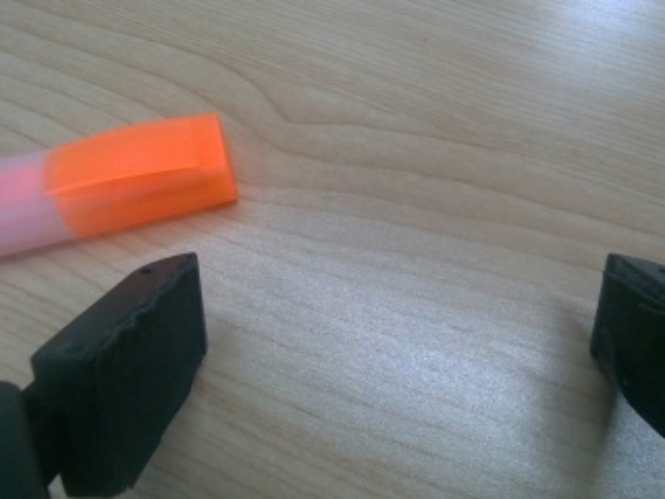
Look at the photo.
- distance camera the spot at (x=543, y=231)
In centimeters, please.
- 11.3 centimeters.
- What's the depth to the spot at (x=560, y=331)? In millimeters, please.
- 101 millimeters.
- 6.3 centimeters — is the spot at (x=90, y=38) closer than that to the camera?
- Nope.
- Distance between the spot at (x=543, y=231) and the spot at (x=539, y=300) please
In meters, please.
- 0.019 meters.
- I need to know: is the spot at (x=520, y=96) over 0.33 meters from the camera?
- Nope.
